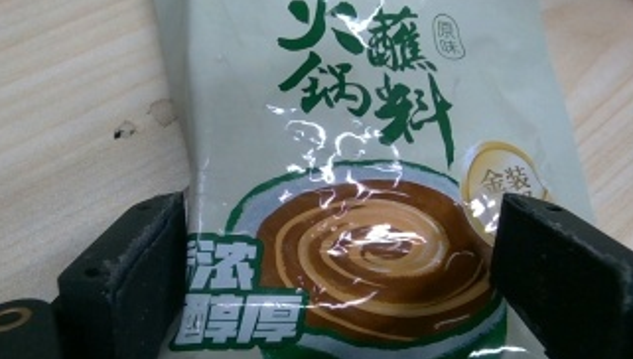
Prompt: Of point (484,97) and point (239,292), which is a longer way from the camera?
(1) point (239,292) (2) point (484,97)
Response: 2

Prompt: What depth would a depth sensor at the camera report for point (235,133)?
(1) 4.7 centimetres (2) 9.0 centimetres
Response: 2

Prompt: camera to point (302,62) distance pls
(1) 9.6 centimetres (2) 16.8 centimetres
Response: 1

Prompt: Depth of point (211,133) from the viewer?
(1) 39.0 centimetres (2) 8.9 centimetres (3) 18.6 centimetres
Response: 2

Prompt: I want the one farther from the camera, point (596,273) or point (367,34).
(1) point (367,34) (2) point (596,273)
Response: 1

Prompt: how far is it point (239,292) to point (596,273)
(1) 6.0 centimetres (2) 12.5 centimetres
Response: 1

